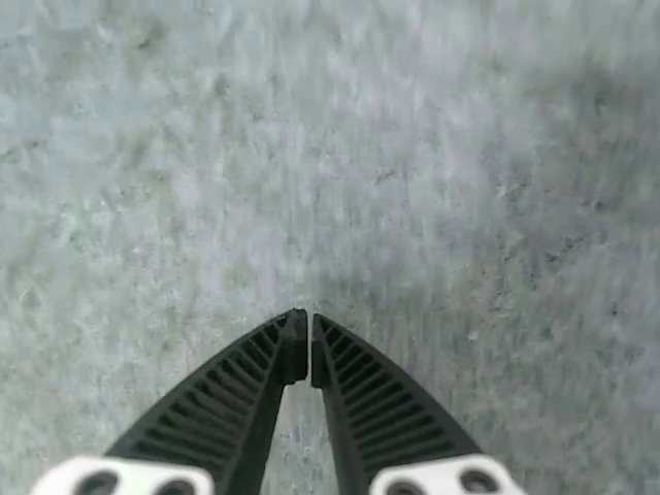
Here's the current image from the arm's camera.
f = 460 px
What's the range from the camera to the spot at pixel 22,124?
15.1 centimetres.
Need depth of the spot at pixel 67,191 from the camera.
14.7 centimetres.
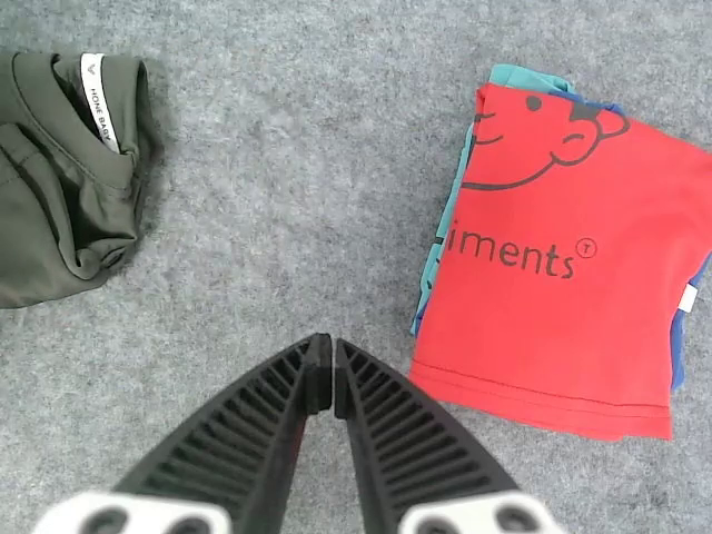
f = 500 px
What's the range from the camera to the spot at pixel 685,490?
33.6 centimetres.
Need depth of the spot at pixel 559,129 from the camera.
26.5 centimetres.
